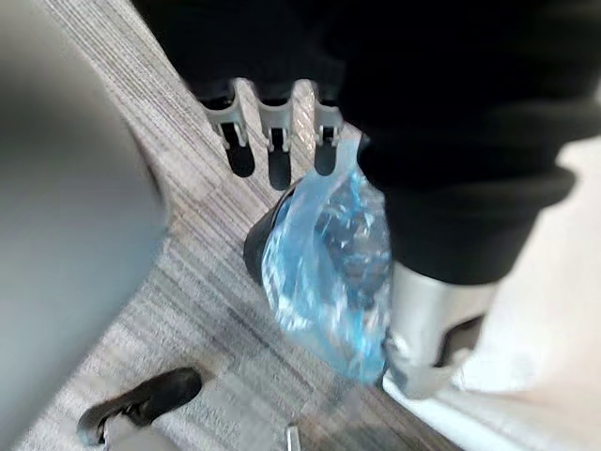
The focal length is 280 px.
Q: At what distance from the camera does point (238, 430) appear, in inches? A rough figure will do. Just the number.
A: 22
Q: How far back from the lens is point (448, 412), in inches? A rough figure will do. Just the number.
A: 16
Q: For this photo, is point (450, 285) or point (586, 232) closer to the camera?
A: point (450, 285)
Q: How far are point (586, 232) and point (238, 430) from each other, in inches? A rough figure will do. Just the number.
A: 27
Q: Quick one: depth of point (147, 369), in inches? A rough figure will do. Just the number.
A: 20
Q: How far into the scene is point (408, 334), counting from the camera, in inches? A rough figure will do. Just the number.
A: 3
